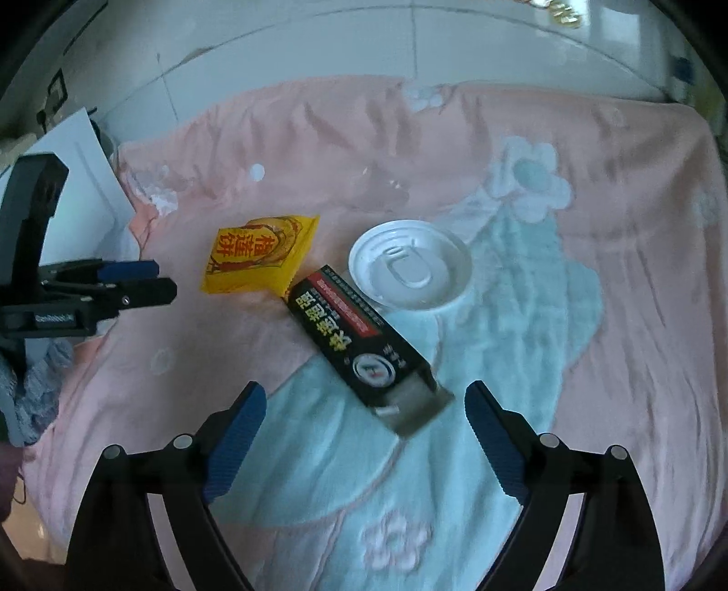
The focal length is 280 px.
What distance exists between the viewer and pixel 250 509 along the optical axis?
4.94 inches

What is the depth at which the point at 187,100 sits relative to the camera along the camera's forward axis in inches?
9.27

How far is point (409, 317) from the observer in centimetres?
19.8

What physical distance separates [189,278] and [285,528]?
9.64 inches

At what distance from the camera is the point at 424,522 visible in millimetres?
117

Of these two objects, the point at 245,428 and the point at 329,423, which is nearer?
the point at 245,428

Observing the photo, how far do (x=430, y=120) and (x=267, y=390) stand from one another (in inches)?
10.96

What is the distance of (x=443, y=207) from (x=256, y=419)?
26.2 centimetres

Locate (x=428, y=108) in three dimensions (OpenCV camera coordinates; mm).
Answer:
(64, -198, 218)

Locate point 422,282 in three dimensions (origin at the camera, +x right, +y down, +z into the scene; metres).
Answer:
(0.045, -0.021, 0.209)

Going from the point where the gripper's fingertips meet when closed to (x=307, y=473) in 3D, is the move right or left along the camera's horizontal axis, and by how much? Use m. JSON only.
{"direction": "left", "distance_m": 0.033}

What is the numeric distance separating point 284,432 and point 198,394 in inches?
2.96

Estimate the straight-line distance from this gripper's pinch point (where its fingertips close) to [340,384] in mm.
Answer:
47

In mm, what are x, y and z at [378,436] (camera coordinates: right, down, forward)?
(9, 74, 150)

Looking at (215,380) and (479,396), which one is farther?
(215,380)

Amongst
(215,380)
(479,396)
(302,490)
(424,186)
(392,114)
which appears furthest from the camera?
(424,186)

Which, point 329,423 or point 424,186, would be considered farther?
point 424,186

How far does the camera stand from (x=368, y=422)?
156 millimetres

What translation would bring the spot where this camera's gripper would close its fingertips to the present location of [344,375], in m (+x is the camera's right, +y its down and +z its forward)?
(-0.012, 0.001, 0.027)

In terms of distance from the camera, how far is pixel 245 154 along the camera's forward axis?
0.910 feet

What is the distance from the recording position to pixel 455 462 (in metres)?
0.14

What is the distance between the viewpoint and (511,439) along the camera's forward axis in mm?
69

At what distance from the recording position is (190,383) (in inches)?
7.00

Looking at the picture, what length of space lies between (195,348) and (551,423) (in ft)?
0.87

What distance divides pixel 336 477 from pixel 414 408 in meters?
0.06

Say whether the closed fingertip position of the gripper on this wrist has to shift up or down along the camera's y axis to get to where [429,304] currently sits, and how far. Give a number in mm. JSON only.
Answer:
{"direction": "up", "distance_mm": 40}

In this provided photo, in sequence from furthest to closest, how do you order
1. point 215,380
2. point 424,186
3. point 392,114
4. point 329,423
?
point 424,186
point 392,114
point 215,380
point 329,423
